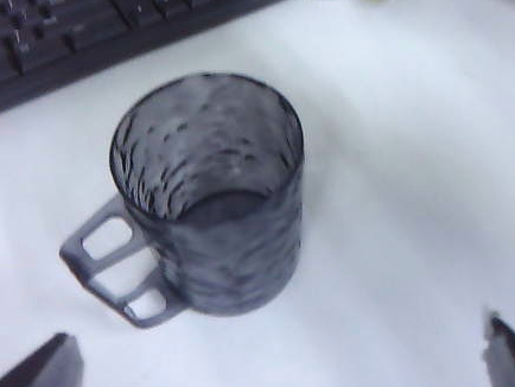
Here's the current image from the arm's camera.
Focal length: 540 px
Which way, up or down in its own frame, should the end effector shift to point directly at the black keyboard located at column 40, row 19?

Move the gripper down.

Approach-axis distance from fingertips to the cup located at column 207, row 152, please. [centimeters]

Estimated 17.7 centimeters.

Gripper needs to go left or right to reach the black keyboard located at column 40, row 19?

From what I can see, left.

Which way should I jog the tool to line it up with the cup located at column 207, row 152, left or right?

Pretty sure it's left.

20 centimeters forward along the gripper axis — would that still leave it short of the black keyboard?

yes

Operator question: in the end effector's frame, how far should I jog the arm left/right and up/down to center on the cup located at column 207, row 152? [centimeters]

Move 5.8 centimeters to the left and 7.0 centimeters down.

